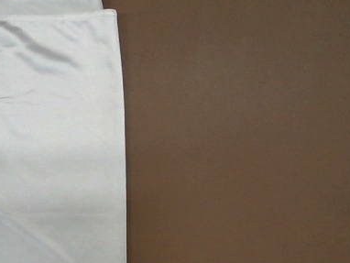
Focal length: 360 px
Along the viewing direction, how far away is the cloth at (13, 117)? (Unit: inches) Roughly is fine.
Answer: About 23 inches.
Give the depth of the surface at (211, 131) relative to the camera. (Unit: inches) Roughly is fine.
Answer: Somewhere near 24 inches.
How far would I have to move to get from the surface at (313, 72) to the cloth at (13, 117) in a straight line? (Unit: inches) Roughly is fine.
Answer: Just about 20 inches.
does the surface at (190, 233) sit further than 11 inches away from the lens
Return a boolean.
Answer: true
